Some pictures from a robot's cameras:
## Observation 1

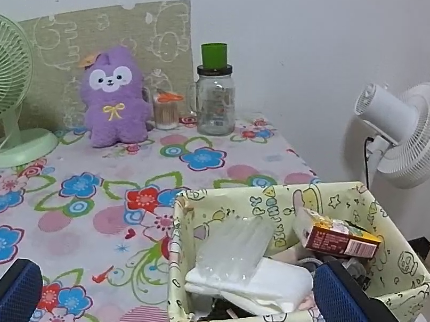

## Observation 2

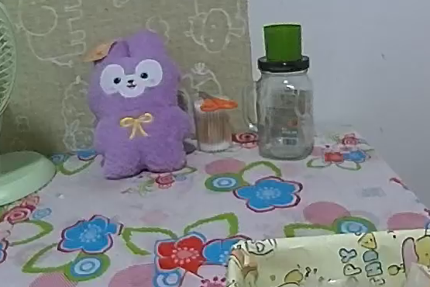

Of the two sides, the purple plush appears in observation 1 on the left.
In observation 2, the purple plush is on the left.
